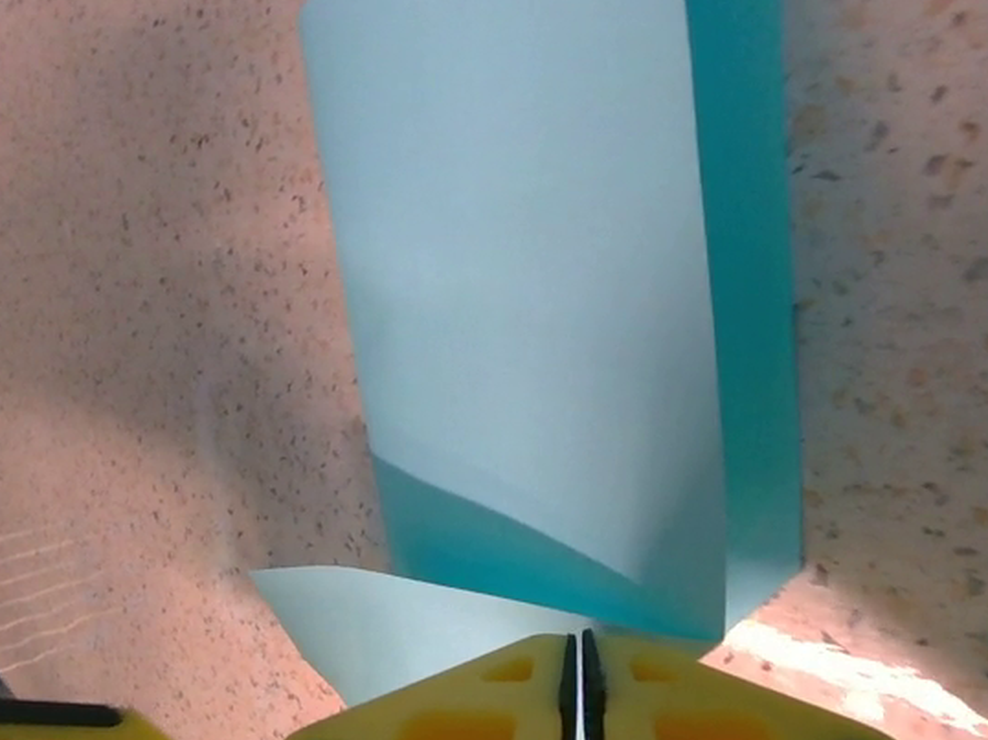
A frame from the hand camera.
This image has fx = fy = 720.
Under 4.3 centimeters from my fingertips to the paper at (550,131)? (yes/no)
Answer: No.
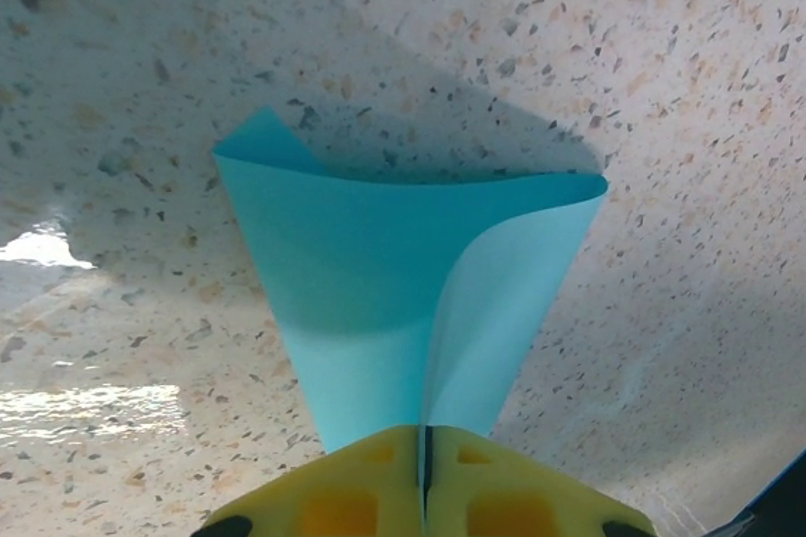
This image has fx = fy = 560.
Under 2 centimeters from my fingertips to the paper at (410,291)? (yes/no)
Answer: No.
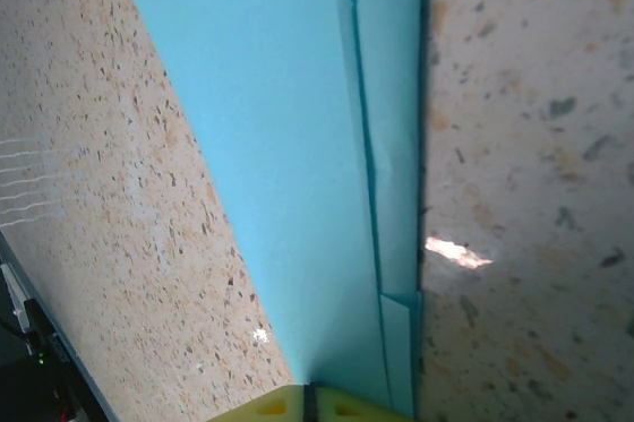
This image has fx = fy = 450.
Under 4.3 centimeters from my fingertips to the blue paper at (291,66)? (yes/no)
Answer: No.
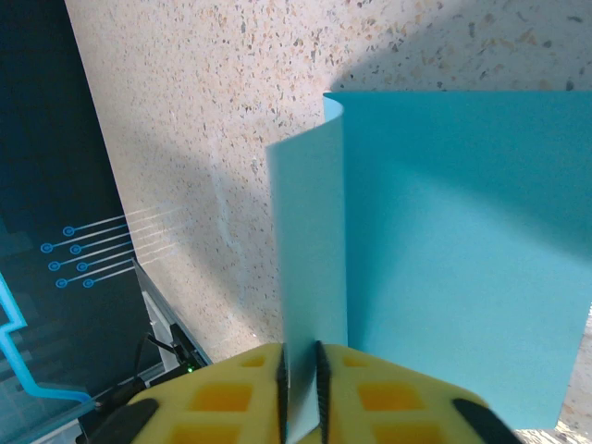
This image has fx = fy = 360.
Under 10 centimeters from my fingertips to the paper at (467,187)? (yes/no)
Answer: Yes.
